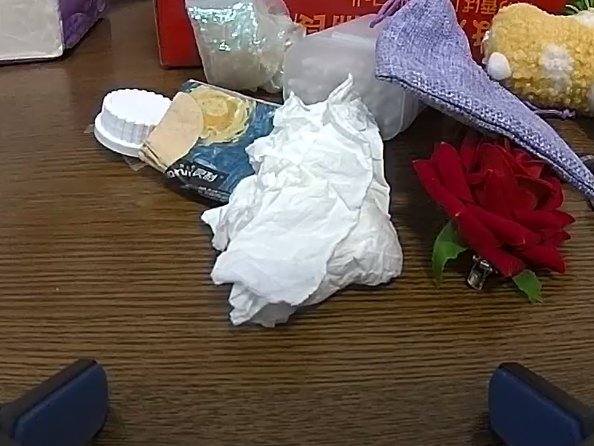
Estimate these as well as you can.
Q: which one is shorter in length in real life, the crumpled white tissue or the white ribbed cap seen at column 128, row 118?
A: white ribbed cap
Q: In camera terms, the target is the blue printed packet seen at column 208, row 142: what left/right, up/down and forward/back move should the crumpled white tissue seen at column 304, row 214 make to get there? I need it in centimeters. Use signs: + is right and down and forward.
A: [-3.9, -3.0, +5.7]
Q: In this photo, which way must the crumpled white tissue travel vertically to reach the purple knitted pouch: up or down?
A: up
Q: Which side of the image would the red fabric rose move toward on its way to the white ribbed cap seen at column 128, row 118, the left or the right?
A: left
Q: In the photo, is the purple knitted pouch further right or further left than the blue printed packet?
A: right
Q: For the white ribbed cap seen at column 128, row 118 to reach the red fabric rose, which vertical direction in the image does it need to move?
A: down
